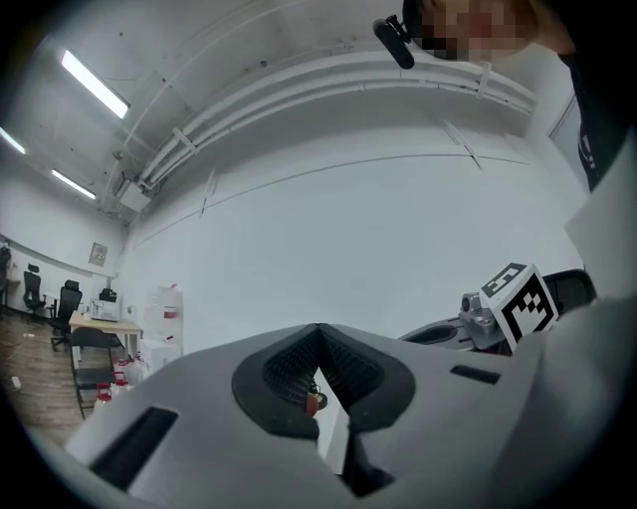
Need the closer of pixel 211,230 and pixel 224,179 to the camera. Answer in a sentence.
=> Pixel 211,230 is closer to the camera.
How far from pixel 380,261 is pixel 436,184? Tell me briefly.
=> approx 622 mm
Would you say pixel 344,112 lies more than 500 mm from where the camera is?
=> Yes
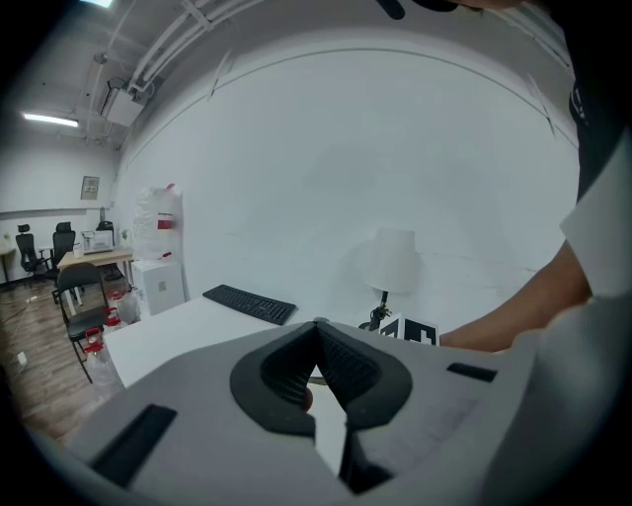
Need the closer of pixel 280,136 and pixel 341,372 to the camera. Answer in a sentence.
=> Pixel 341,372 is closer to the camera.
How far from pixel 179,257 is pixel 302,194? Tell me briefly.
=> approx 1025 mm
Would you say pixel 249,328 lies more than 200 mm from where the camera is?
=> Yes
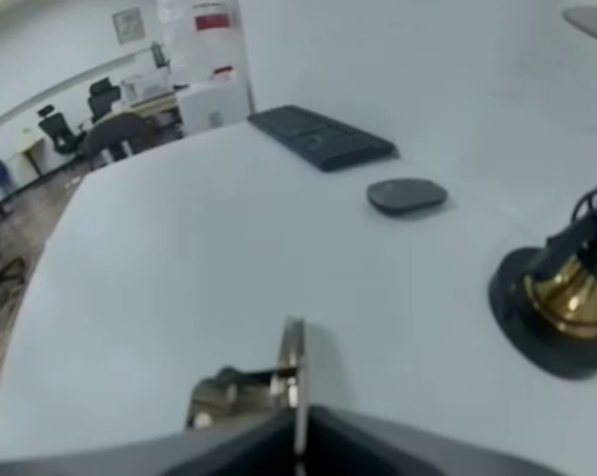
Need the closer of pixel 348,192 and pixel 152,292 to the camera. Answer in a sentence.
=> Pixel 152,292 is closer to the camera.
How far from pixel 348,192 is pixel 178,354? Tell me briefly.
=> approx 283 mm
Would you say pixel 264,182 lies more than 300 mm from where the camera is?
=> Yes
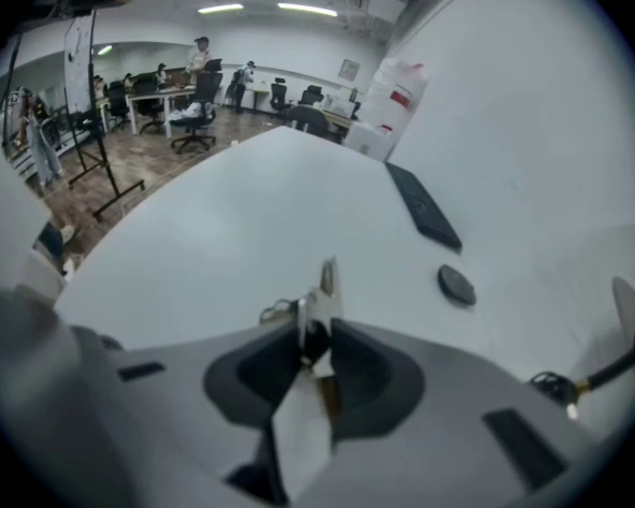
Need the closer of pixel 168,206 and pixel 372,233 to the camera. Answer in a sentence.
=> Pixel 168,206 is closer to the camera.
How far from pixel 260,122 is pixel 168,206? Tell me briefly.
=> approx 4611 mm
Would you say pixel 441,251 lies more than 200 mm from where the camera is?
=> Yes
